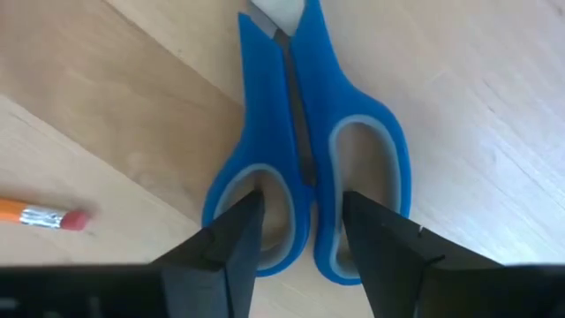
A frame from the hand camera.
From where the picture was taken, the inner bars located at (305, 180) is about 0.10 m away.
